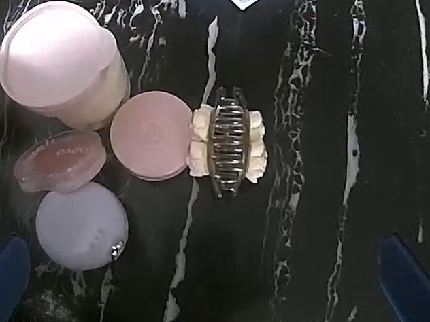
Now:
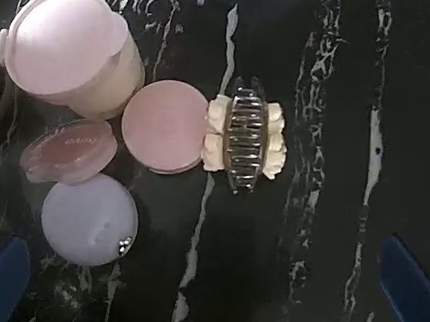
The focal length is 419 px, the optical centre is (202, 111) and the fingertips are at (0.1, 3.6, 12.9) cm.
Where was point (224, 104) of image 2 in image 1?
[208, 113]
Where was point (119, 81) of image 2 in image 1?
[107, 93]
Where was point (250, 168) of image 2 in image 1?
[234, 173]
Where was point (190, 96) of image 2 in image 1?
[175, 106]
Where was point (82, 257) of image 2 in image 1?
[76, 263]
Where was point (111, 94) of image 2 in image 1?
[100, 105]
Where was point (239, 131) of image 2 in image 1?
[222, 138]
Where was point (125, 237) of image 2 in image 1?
[117, 242]
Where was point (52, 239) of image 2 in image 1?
[46, 246]
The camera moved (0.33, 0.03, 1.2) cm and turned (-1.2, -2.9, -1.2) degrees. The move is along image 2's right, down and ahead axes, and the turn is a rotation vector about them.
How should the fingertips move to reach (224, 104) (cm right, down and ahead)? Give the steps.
In image 1: (208, 113)
Lens distortion: small
Corrected for the turn = (208, 113) rotated by (1.2, 2.9, 1.2) degrees = (229, 105)
Disparity in x = 229 − 224 = 5 px, too small to triangulate
Depth by eye ≈ 21.4 cm
Right of the camera = (x − centre x) × depth ÷ focal length = (224 − 202) × 21.4 ÷ 419 = 1.1 cm
Down from the camera = (y − centre y) × depth ÷ focal length = (104 − 111) × 21.4 ÷ 419 = -0.4 cm
Offset = (right, down, depth) − fingertips = (1.1, -0.4, 21.4) − (0.1, 3.6, 12.9) = (1.0, -4.0, 8.5) cm
Between the fingers? no
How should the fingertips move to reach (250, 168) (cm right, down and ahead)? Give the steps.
In image 1: (234, 173)
Lens distortion: small
Corrected for the turn = (234, 173) rotated by (1.2, 2.9, 1.2) degrees = (254, 165)
Disparity in x = 254 − 250 = 4 px, too small to triangulate
Depth by eye ≈ 20.8 cm
Right of the camera = (x − centre x) × depth ÷ focal length = (250 − 202) × 20.8 ÷ 419 = 2.4 cm
Down from the camera = (y − centre y) × depth ÷ focal length = (168 − 111) × 20.8 ÷ 419 = 2.8 cm
Offset = (right, down, depth) − fingertips = (2.4, 2.8, 20.8) − (0.1, 3.6, 12.9) = (2.3, -0.8, 7.9) cm
Between the fingers? no
